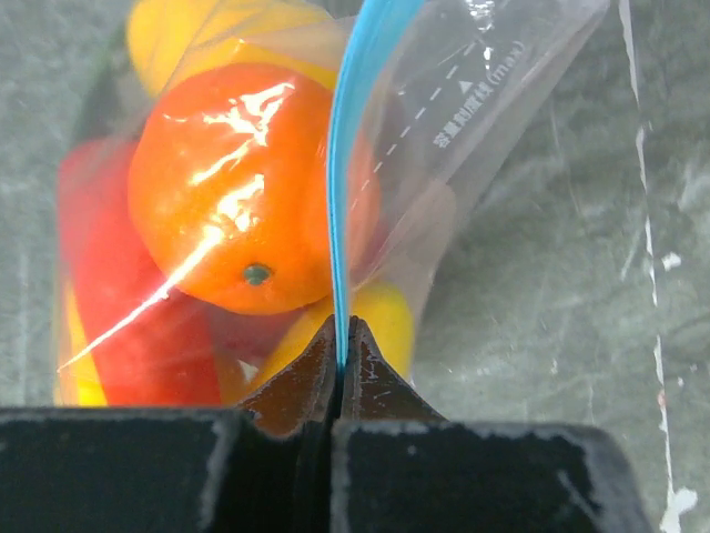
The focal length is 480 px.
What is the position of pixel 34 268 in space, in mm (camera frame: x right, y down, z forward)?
(-214, 1, 324)

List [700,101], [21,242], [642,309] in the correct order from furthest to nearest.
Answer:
[21,242], [642,309], [700,101]

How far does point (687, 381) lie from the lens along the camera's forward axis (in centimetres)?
22.7

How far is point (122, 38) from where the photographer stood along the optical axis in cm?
27.3

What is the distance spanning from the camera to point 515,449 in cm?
3.2

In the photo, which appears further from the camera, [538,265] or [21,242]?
[21,242]

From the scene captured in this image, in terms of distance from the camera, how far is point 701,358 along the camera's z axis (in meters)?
0.223

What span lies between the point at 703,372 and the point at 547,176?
0.400 feet

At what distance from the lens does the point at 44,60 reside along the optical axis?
0.951ft

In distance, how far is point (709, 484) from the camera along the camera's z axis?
0.233 m

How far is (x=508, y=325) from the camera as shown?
0.246 m

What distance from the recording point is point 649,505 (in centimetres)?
24.4

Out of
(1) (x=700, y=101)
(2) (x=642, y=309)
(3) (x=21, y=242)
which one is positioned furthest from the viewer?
(3) (x=21, y=242)

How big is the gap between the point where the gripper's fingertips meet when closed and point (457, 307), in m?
0.116

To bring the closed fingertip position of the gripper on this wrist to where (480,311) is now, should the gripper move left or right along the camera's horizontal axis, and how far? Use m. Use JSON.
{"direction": "right", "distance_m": 0.067}

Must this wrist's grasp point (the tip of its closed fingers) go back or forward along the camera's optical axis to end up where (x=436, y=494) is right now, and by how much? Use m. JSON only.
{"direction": "back", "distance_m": 0.119}

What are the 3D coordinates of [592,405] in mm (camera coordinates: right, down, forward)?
(123, 72, 242)

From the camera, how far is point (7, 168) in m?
0.314

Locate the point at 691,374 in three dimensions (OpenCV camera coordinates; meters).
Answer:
(0.164, 0.053, 0.226)

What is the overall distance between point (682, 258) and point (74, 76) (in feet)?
1.129

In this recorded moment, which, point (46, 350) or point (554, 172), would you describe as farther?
point (46, 350)

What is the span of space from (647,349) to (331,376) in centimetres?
20.0

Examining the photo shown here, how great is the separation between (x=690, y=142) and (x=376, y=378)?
200mm

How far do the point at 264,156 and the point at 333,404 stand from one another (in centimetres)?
9.3

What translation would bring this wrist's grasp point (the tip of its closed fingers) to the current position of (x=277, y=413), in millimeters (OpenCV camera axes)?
(-11, 5, -72)

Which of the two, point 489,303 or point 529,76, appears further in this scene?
point 489,303

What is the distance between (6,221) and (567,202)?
348 mm
